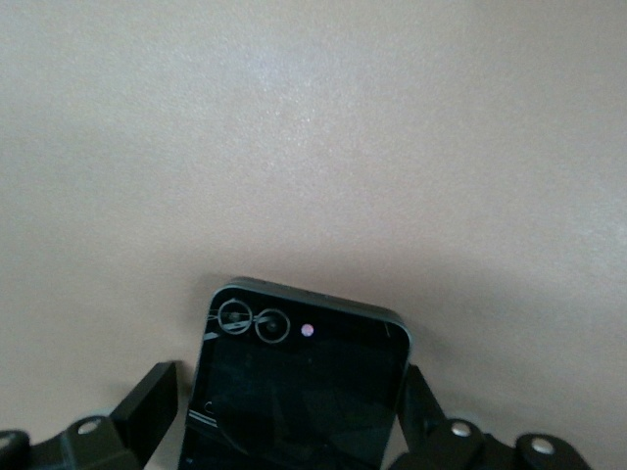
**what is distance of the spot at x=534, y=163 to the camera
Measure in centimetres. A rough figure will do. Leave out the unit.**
14

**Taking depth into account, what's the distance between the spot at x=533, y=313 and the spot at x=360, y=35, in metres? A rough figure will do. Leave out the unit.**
0.12

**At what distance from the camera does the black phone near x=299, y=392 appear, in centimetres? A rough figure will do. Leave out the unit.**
13

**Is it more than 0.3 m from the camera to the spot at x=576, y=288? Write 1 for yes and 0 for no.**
0

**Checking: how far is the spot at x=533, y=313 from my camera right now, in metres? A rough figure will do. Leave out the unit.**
0.14

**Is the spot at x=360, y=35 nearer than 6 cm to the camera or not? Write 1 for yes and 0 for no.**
0

